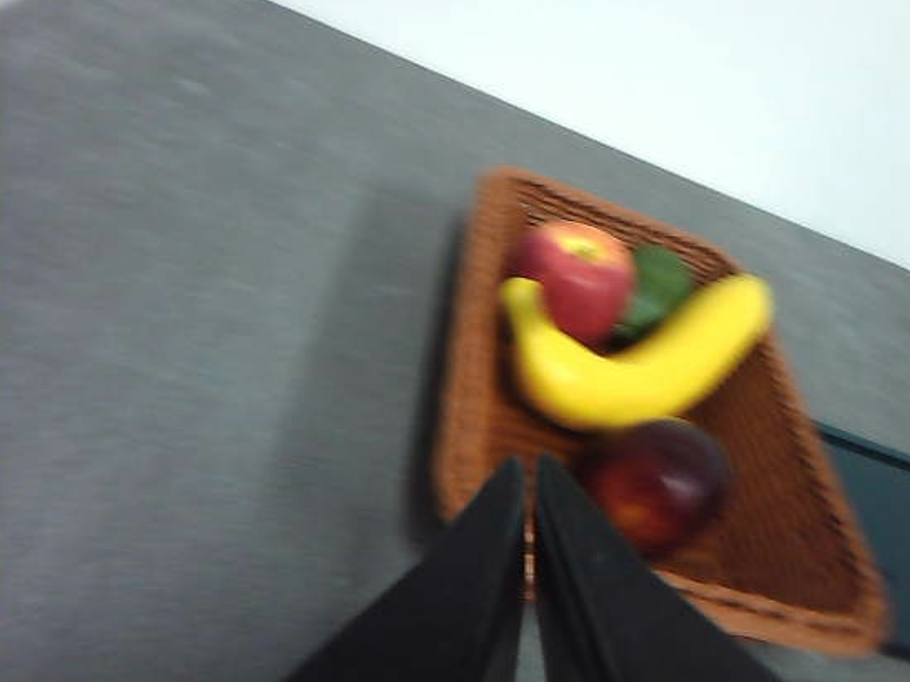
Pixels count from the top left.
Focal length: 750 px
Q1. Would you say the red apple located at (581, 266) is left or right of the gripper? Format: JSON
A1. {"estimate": "right"}

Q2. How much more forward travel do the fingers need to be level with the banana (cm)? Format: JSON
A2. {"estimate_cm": 21.4}

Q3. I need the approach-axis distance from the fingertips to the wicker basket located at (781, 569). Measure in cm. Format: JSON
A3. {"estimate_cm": 17.4}

